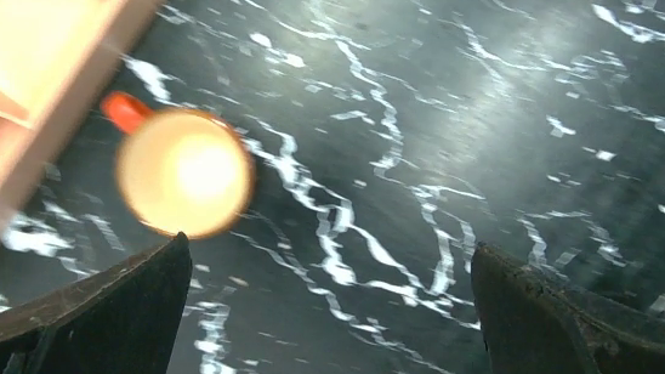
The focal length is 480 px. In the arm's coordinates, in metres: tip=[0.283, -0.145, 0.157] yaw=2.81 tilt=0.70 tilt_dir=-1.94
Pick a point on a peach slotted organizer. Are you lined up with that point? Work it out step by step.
Peach slotted organizer: pixel (46, 23)
Going straight down, the gripper lands at: (323, 181)
Gap right in the picture ≈ -0.145 m
Gap up in the picture ≈ 0.086 m
Picture right, in the arm's axes = (cos(yaw), sin(yaw)) = (cos(2.81), sin(2.81)) = (-0.946, 0.326)
Picture up, in the arm's axes = (-sin(yaw), cos(yaw)) = (-0.326, -0.946)
Move = gap right × picture right + gap up × picture up = -0.145 × (-0.946, 0.326) + 0.086 × (-0.326, -0.946) = (0.109, -0.129) m
Target = tip + move = (0.283, -0.145) + (0.109, -0.129) = (0.392, -0.274) m
Length of the move = √(0.109² + (-0.129)²) = 0.169 m
Lined up (within 0.02 m)? 0.169 ≥ 0.02, so no
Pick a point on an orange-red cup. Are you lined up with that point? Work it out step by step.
Orange-red cup: pixel (185, 165)
Going straight down, the gripper lands at: (323, 181)
Gap right in the picture ≈ -0.070 m
Gap up in the picture ≈ 0.015 m
Picture right, in the arm's axes = (cos(yaw), sin(yaw)) = (cos(2.81), sin(2.81)) = (-0.946, 0.326)
Picture up, in the arm's axes = (-sin(yaw), cos(yaw)) = (-0.326, -0.946)
Move = gap right × picture right + gap up × picture up = -0.070 × (-0.946, 0.326) + 0.015 × (-0.326, -0.946) = (0.061, -0.037) m
Target = tip + move = (0.283, -0.145) + (0.061, -0.037) = (0.344, -0.182) m
Length of the move = √(0.061² + (-0.037)²) = 0.071 m
Lined up (within 0.02 m)? 0.071 ≥ 0.02, so no
